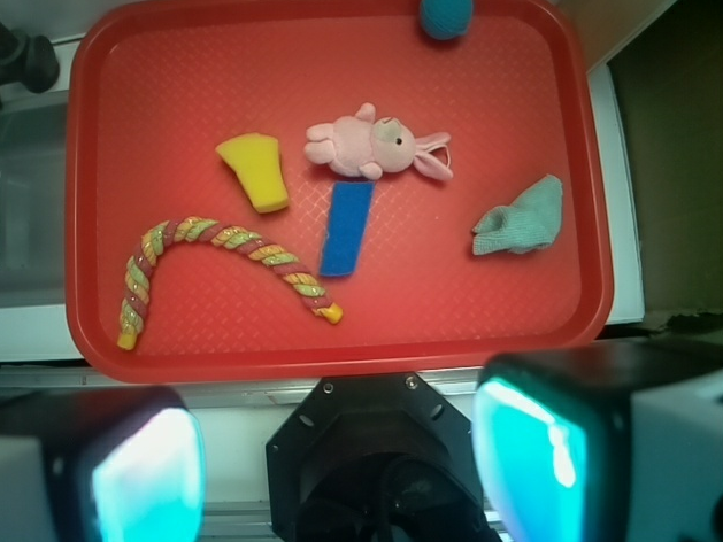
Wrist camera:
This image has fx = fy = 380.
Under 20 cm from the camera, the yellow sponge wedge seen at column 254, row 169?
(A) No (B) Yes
(A)
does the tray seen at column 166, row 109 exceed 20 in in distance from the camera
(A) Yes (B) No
(B)
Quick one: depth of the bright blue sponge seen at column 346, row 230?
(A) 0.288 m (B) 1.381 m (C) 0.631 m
(A)
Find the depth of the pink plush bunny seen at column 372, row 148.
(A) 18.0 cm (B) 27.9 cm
(B)
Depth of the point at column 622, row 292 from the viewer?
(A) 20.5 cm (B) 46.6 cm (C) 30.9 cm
(C)
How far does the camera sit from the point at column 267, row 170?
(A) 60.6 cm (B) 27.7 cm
(B)
